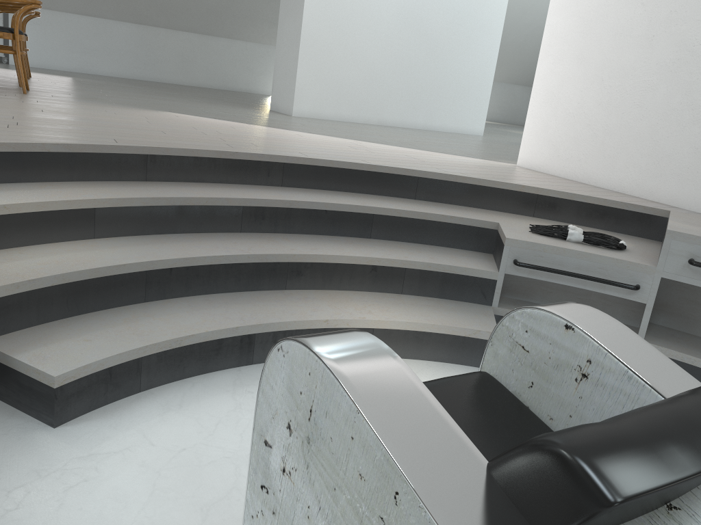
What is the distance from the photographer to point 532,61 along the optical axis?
13.4 meters

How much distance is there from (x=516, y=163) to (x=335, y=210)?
2113 millimetres

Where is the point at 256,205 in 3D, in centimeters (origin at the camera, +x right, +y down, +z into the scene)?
(-46, -19, 296)

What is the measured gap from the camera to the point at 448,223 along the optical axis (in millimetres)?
3202

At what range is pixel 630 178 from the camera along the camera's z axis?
3.67 m

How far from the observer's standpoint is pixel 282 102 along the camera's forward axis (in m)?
6.81

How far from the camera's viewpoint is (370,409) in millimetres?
955

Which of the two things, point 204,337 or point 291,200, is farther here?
point 291,200

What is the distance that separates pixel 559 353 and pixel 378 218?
5.95ft

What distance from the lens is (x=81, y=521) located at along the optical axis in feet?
4.89

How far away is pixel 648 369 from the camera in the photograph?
1.30 metres

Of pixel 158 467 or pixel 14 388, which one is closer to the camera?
pixel 158 467

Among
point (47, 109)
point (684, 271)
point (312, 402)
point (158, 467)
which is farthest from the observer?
point (47, 109)

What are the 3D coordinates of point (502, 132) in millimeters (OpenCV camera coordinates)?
(2334, -1717, 9342)

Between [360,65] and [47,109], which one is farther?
[360,65]

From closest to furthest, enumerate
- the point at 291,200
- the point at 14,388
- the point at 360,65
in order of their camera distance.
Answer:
1. the point at 14,388
2. the point at 291,200
3. the point at 360,65

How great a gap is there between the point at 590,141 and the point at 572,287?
53.1 inches

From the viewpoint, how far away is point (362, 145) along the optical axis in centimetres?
446

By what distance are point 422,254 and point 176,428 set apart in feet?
5.01

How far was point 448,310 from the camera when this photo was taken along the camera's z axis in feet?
9.19

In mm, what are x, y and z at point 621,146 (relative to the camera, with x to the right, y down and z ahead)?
(1661, -600, 3723)

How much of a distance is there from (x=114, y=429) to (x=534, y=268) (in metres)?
1.89

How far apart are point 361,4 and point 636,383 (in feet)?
19.8
